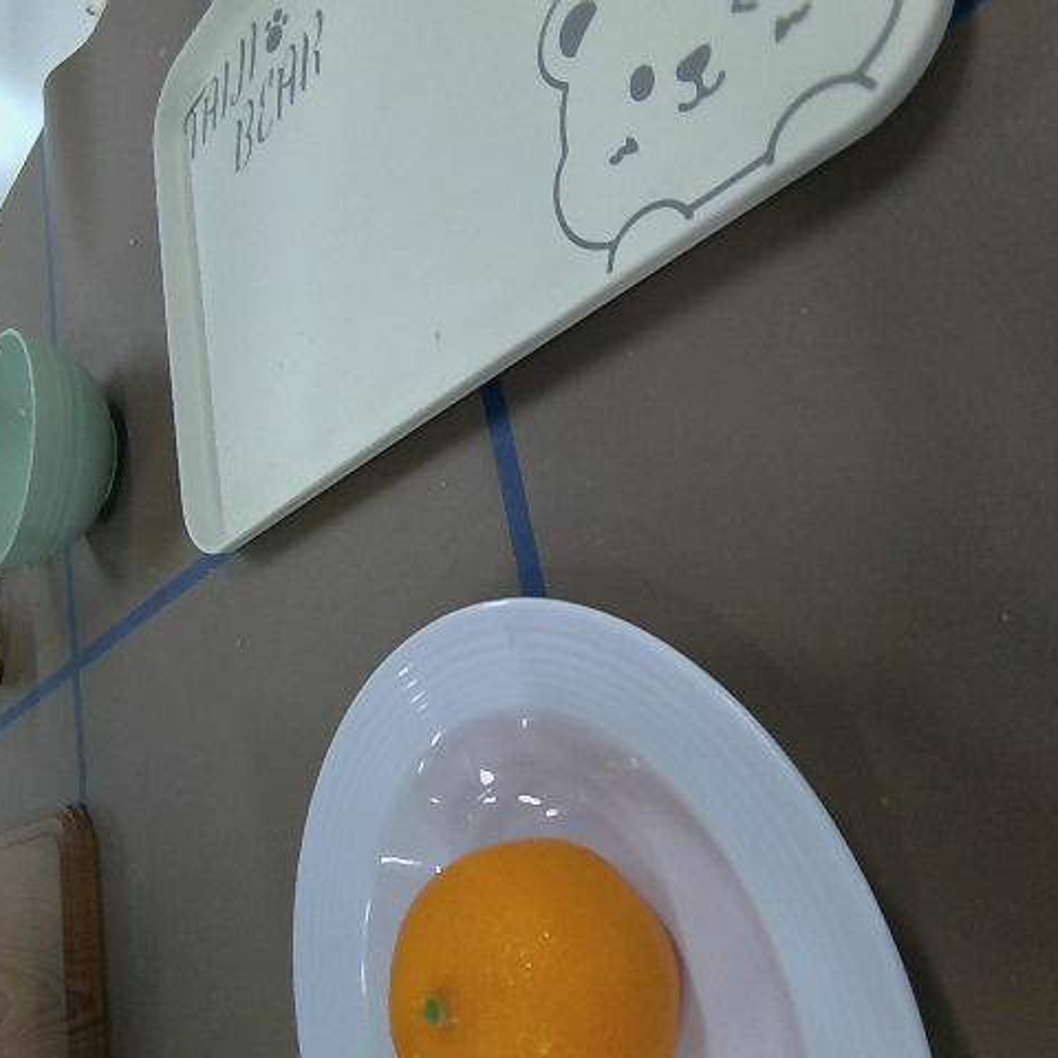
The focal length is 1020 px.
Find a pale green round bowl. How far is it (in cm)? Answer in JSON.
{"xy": [40, 439], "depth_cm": 52.3}
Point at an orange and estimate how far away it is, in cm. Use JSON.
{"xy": [534, 953], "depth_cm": 23.3}
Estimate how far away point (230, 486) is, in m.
0.465
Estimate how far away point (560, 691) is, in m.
0.260
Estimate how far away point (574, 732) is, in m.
0.265
